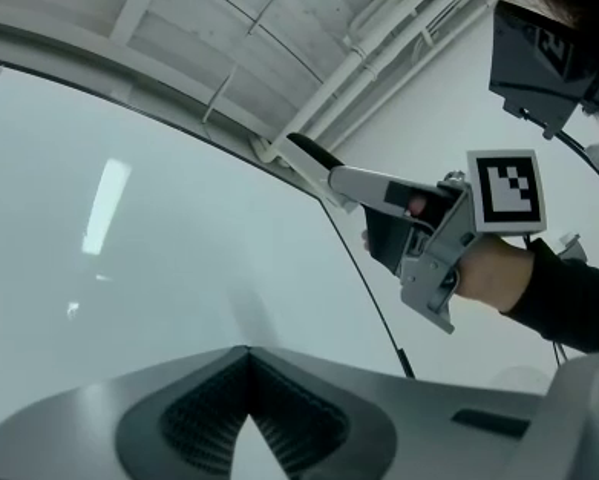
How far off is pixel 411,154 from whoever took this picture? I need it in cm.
150.7
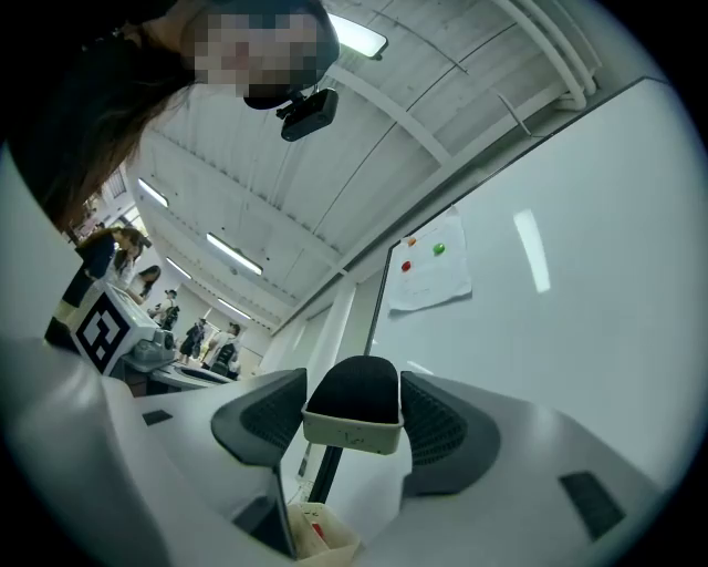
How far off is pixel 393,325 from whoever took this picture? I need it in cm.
35.9
